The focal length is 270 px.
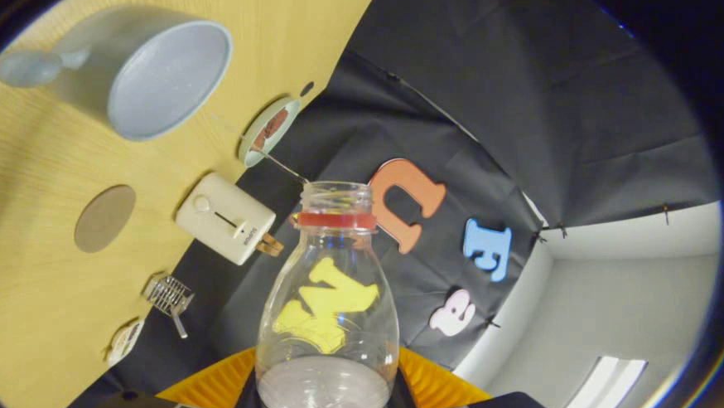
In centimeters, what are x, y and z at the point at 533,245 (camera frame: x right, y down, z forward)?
(105.0, 23.7, 138.5)

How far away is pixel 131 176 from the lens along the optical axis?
242 millimetres

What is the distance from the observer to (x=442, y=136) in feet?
3.570

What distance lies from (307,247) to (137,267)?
529 millimetres

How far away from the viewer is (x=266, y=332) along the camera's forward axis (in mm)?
89

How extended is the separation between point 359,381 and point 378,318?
0.093ft

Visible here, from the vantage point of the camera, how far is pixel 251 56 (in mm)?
296

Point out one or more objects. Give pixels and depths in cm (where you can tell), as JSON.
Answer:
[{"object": "table", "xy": [19, 282]}, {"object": "cup", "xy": [152, 79], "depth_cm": 7.8}, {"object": "coaster", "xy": [105, 218], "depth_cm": 22.2}, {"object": "uncapped bottle", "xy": [327, 323], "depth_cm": 8.6}]

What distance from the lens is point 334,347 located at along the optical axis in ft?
0.270

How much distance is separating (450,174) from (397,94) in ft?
1.415

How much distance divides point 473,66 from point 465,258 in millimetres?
899

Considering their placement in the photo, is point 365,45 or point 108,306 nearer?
point 108,306

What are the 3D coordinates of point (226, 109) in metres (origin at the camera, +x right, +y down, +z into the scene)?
(-0.201, -0.177, 0.362)

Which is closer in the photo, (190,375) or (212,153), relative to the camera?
(212,153)

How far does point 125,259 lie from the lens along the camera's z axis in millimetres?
328

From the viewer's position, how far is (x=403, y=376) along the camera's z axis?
9.1cm

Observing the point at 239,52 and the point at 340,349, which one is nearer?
the point at 340,349

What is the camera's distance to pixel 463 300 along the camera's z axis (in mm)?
1125
